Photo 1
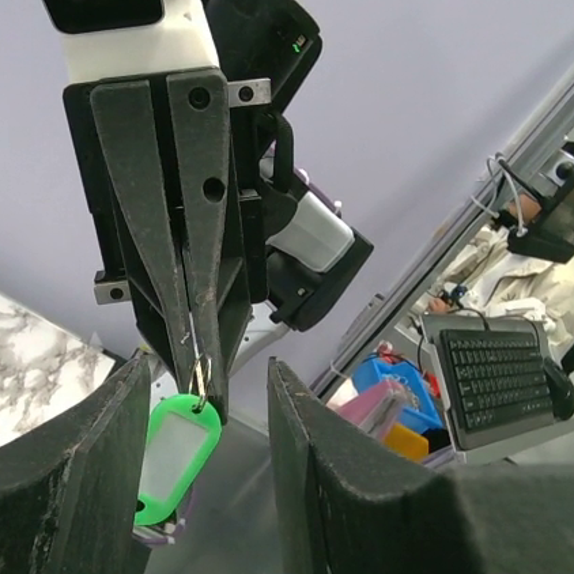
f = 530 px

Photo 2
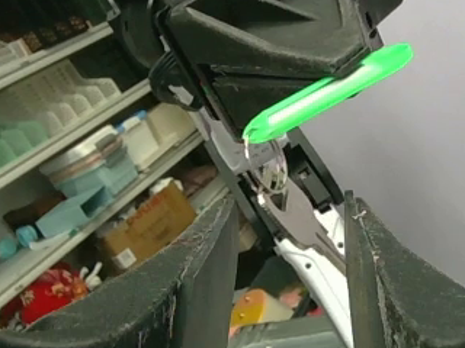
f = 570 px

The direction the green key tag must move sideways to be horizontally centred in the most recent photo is left.
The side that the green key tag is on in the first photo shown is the left.
